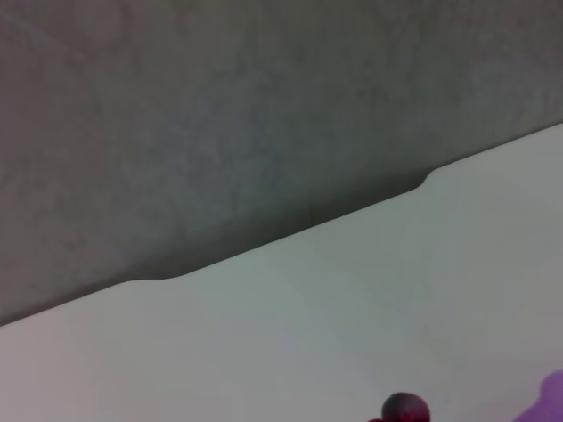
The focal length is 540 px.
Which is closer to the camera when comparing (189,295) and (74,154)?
(74,154)

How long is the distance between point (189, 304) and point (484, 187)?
1.241 feet

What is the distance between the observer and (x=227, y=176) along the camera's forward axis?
581 mm

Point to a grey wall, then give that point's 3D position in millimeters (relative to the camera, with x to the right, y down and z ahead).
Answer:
(217, 112), at (-63, -98, 538)

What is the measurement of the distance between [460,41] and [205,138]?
314 mm

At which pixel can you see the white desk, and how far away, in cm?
[352, 300], 52.2 cm

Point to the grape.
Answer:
[405,409]

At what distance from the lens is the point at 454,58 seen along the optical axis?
634 mm

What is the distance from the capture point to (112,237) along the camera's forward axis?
1.829 ft

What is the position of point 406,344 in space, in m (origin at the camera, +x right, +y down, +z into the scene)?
(0.107, 0.115, 0.467)

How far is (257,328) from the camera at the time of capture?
1.660 ft

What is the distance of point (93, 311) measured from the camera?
1.828 feet

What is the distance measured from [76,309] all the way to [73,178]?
0.474 ft

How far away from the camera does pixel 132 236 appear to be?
56.7cm

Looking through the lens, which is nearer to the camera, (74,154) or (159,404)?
(159,404)

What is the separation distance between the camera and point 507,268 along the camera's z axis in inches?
21.05

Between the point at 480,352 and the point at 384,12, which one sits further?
the point at 384,12

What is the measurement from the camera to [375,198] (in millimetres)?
694

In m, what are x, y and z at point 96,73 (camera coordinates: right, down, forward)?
(-0.160, -0.119, 0.472)

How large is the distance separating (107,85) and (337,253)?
286 mm
